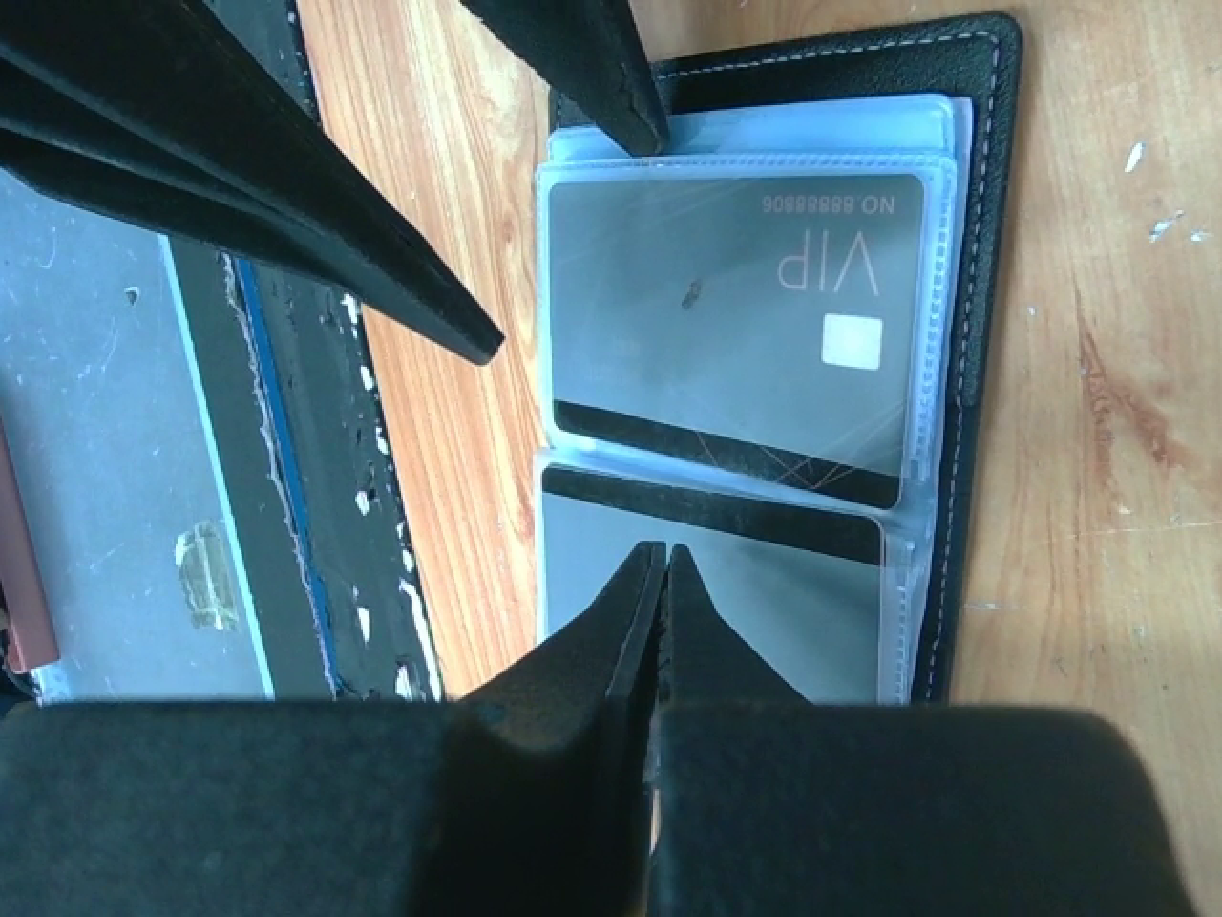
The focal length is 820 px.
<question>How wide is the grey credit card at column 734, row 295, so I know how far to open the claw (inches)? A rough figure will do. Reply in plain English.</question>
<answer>It's about 2 in across.</answer>
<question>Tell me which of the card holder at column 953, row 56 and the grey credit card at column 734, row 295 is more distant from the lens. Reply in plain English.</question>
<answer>I think the grey credit card.</answer>
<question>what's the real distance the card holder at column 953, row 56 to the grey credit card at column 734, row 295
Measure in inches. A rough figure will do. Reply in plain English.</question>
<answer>Straight line: 2 in.</answer>
